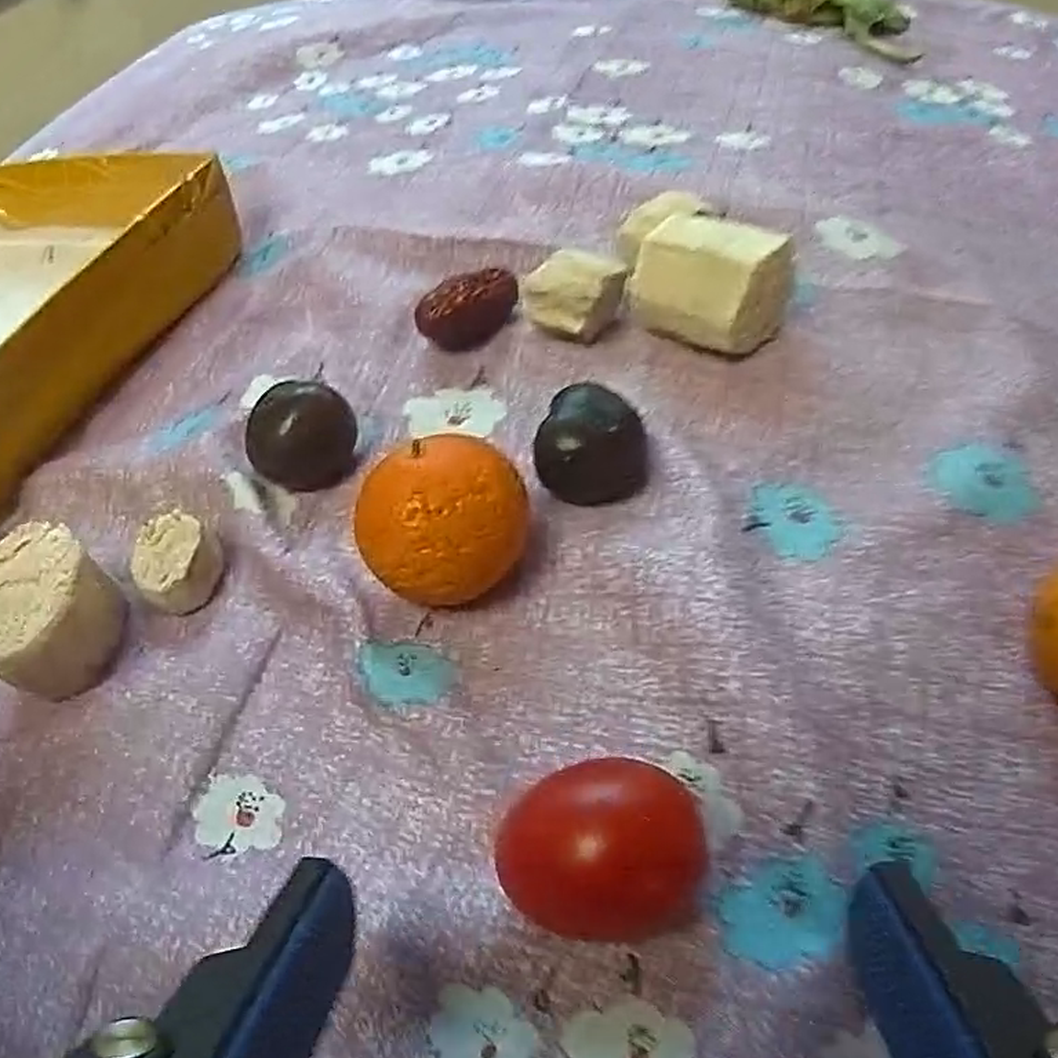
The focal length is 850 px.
[request] To bring the camera into contact with one of the red tomato seen at (600, 850) or the red date, which needs more travel?
[reply] The red date
[request] When painting this scene from back to front, would the red date be painted after the red tomato seen at (600, 850)?
[reply] No
[request] Trimming the image from the top edge downward, which of the red tomato seen at (600, 850) or the red date stays visible longer?
[reply] The red tomato
